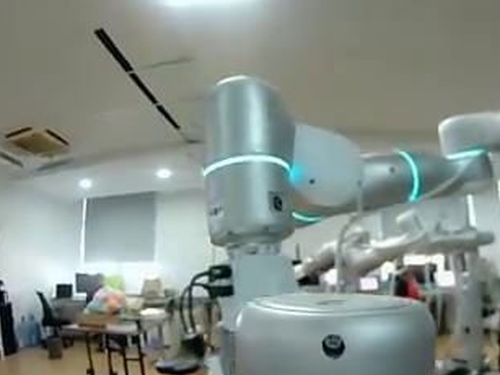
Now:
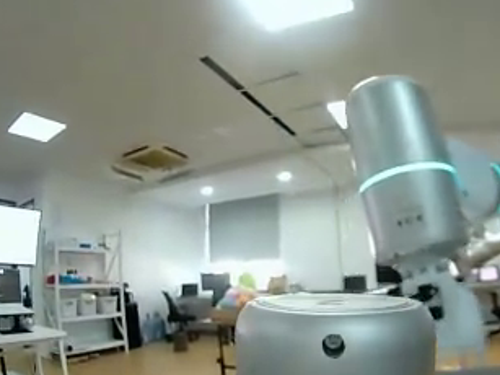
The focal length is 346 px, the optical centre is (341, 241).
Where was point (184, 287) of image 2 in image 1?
[59, 288]
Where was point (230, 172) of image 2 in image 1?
[110, 163]
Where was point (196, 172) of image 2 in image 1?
[76, 161]
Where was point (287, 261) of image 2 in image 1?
[161, 264]
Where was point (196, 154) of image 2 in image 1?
[77, 140]
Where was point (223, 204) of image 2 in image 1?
[101, 199]
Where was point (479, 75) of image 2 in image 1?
[379, 80]
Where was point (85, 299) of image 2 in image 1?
out of view
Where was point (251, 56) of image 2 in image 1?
[147, 34]
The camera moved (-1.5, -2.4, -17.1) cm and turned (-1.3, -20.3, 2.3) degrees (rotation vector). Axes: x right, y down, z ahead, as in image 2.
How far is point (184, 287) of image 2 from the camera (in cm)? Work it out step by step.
In image 1: (59, 288)
Lens distortion: too large to triangulate
Estimated depth ≈ 551.9 cm
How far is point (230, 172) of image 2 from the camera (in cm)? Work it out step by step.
In image 1: (110, 163)
Lens distortion: too large to triangulate
Estimated depth ≈ 455.5 cm
